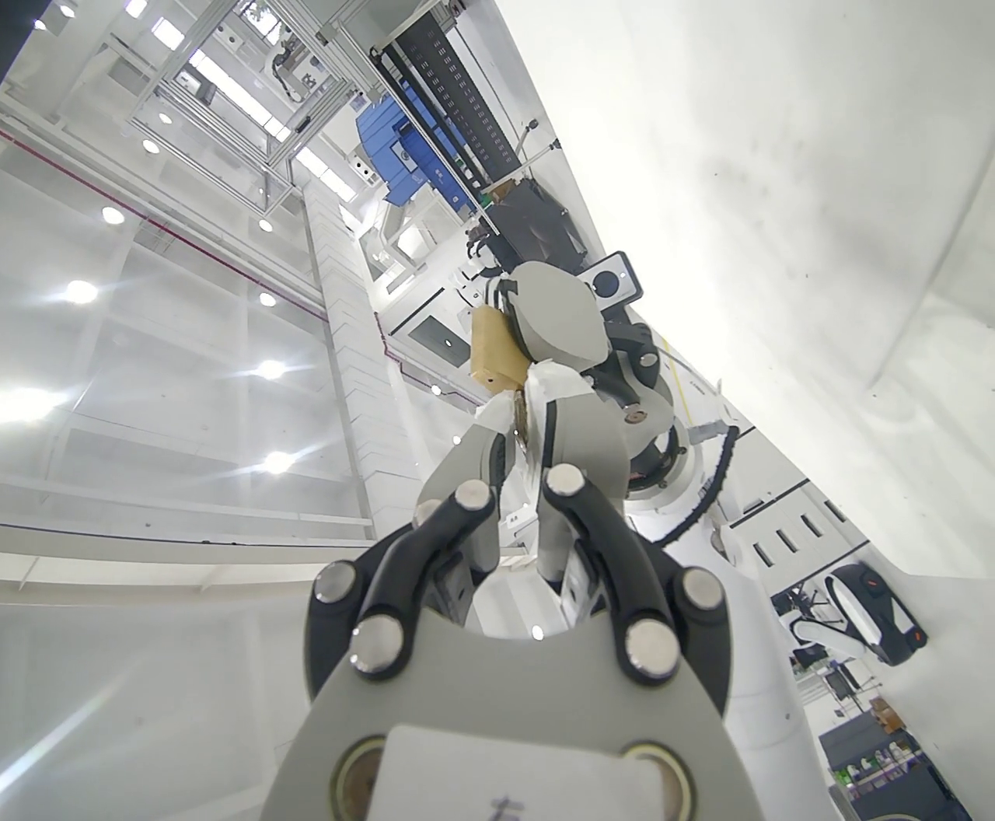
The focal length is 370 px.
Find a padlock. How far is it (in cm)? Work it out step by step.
Pixel: (494, 350)
Edge pixels: (471, 349), (522, 351)
Apparent size = √((522 − 471)² + (351 − 349)²) = 51 px
Actual size ≈ 2.1 cm
Depth = focal length × actual size / apparent size = 370 × 2.1 / 51 = 15.2 cm
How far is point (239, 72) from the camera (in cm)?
299.7
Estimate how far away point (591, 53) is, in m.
0.279
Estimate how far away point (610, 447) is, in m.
0.101
